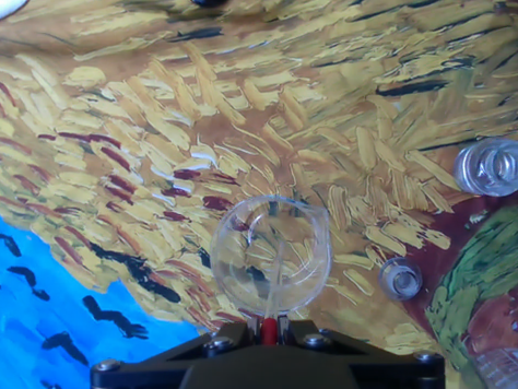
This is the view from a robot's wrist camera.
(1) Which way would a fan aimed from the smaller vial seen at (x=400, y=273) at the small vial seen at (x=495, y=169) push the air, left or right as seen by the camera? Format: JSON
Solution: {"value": "right"}
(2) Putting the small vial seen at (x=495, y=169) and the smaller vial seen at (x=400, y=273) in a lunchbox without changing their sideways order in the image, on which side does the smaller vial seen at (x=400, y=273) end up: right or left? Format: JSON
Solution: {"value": "left"}
